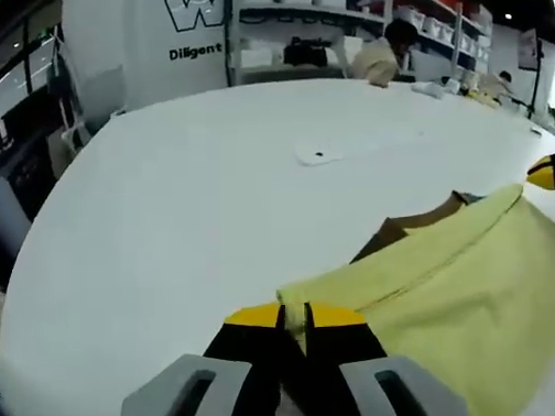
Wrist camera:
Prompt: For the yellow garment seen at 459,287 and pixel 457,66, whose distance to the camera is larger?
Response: pixel 457,66

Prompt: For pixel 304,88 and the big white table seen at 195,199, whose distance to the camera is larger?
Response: pixel 304,88

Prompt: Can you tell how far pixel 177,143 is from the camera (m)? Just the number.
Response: 0.373

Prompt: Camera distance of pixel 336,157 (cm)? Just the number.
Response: 30.0

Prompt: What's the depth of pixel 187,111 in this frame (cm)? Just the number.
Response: 53.2

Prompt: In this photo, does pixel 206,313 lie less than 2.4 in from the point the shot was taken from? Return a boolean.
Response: False

